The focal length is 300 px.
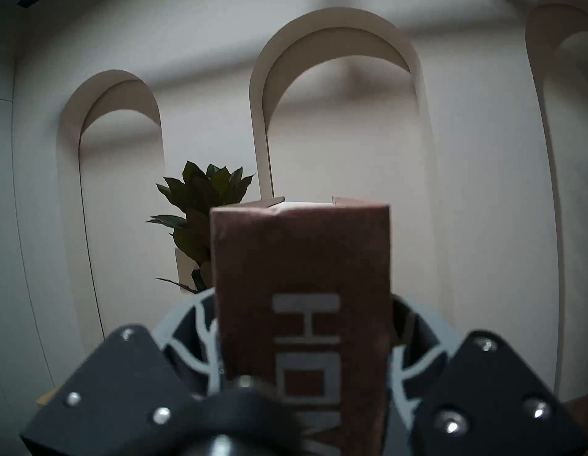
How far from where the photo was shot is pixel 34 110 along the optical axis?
1.658 meters

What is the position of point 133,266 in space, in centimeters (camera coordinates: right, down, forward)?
(-97.3, 24.3, 179.8)

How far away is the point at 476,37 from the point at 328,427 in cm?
157.3

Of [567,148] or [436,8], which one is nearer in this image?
[436,8]

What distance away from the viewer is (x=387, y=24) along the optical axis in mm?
1212

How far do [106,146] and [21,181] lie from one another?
649 millimetres

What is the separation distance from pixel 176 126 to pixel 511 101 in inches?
61.77

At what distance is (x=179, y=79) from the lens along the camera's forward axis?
142.6cm

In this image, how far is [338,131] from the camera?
4.818ft

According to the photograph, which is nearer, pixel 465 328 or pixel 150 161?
pixel 465 328

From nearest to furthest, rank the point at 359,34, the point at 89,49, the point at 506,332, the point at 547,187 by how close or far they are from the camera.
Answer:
the point at 547,187
the point at 506,332
the point at 359,34
the point at 89,49

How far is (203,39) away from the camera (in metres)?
1.381

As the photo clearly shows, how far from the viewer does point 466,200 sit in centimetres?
120.4

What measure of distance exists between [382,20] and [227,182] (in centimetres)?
102.1

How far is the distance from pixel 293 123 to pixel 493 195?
3.298 ft

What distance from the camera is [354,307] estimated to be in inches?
3.13

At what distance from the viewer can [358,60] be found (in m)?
1.407

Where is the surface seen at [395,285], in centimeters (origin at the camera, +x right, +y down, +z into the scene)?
(50.2, 29.5, 148.2)

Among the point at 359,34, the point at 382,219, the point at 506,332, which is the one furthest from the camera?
the point at 359,34

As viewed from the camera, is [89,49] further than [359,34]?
Yes

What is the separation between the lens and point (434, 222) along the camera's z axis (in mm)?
1398

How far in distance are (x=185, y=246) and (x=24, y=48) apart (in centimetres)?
203.2

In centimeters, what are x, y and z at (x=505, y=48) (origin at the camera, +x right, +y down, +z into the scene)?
(93.1, -77.5, 108.8)
